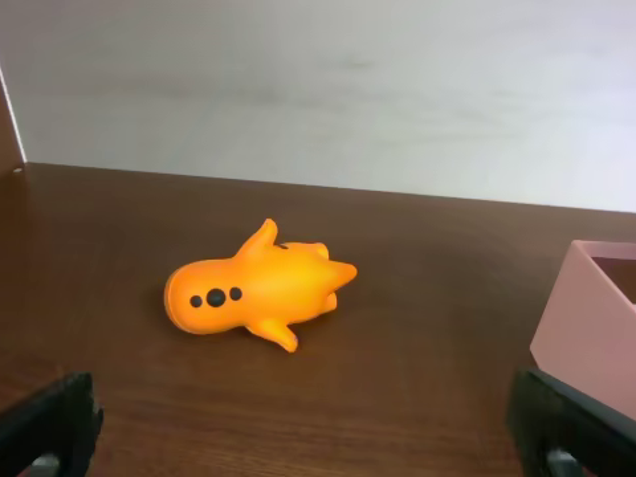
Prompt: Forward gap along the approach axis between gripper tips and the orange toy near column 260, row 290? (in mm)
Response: 207 millimetres

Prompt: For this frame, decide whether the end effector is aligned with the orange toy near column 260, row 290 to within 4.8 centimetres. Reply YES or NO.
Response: NO

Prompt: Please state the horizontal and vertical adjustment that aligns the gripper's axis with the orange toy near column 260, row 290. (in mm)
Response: 36 millimetres left / 107 millimetres down

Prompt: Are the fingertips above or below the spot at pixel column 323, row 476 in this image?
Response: above

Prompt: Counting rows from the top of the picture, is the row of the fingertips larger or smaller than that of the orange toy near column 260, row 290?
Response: larger

